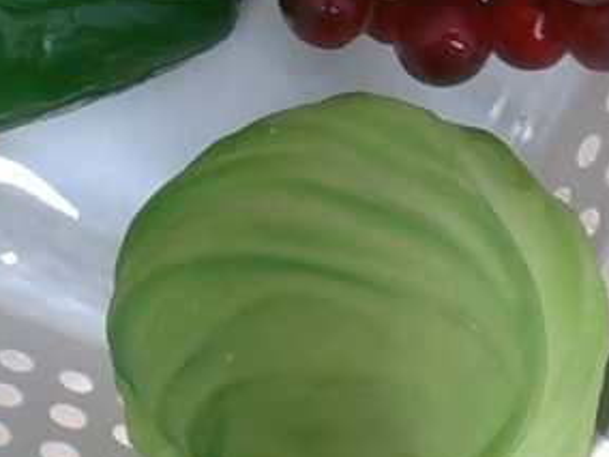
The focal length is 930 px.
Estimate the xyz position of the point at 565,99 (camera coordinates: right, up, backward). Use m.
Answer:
(0.068, 0.033, -0.240)

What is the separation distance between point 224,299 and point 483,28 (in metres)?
0.087

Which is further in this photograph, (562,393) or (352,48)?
(352,48)

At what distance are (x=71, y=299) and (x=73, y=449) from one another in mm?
54

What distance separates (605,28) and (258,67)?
8.5 cm

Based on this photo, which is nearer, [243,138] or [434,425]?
[434,425]

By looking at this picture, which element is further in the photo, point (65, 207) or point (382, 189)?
point (65, 207)

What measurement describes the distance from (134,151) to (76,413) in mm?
65

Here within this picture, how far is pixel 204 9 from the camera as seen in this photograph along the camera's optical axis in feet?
0.665

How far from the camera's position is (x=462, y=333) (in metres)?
0.131

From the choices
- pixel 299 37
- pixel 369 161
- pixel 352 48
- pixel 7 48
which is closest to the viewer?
pixel 369 161

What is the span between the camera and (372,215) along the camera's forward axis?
0.440ft

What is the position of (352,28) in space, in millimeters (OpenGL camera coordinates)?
(11, 41, -198)

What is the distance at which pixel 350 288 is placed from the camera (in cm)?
12.9

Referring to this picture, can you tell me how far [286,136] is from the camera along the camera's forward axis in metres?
0.144

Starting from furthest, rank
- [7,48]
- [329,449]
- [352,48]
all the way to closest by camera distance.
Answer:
[352,48] → [7,48] → [329,449]

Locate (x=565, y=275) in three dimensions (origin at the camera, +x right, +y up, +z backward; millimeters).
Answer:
(43, -8, -148)

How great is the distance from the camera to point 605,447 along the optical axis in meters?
0.181

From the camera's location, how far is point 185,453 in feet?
0.422

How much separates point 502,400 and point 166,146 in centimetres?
12.7

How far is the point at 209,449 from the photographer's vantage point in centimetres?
12.4

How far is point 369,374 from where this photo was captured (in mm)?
124

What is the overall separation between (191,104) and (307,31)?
4.2cm
